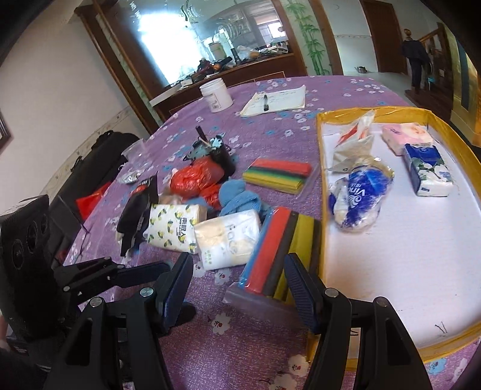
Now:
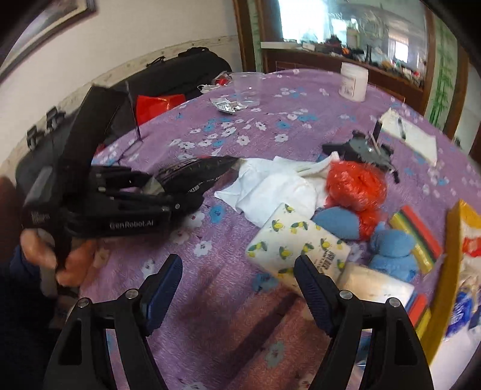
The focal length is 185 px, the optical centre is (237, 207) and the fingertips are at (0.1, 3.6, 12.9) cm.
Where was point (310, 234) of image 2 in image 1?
[168, 214]
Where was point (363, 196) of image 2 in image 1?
[190, 184]
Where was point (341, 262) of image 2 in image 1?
[193, 220]
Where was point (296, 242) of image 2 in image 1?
[163, 224]
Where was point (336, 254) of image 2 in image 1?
[187, 217]
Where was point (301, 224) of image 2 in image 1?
[162, 212]
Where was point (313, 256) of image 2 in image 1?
[174, 227]
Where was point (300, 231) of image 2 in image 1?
[163, 216]
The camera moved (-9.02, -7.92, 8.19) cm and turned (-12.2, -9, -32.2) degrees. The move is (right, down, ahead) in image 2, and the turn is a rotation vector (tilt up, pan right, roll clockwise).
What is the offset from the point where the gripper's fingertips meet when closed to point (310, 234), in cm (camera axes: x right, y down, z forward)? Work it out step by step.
Same point in image 1: (168, 214)
Lens distortion: too large to triangulate
Depth by eye ~ 12.8 cm
Right of the camera ~ 5.4 cm
Down from the camera ~ 2.0 cm
Offset = (right, down, depth) - fingertips = (5.4, 2.0, 12.8) - (0.1, 3.6, 12.9) = (5.3, -1.6, -0.1) cm
Between the fingers? no
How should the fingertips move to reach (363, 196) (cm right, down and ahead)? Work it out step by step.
Same point in image 1: (190, 184)
Lens distortion: too large to triangulate
Depth by eye ~ 12.6 cm
Right of the camera ~ 10.4 cm
Down from the camera ~ -0.9 cm
Offset = (right, down, depth) - fingertips = (10.4, -0.9, 12.6) - (0.1, 3.6, 12.9) = (10.3, -4.5, -0.3) cm
Between the fingers? no
